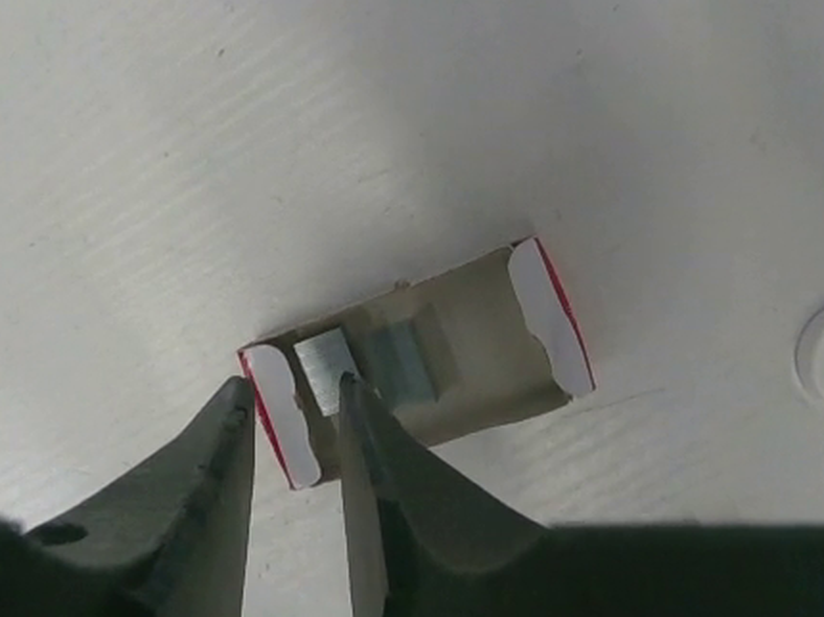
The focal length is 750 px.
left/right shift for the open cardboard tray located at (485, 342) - right: 44 mm
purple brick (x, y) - purple brick not visible
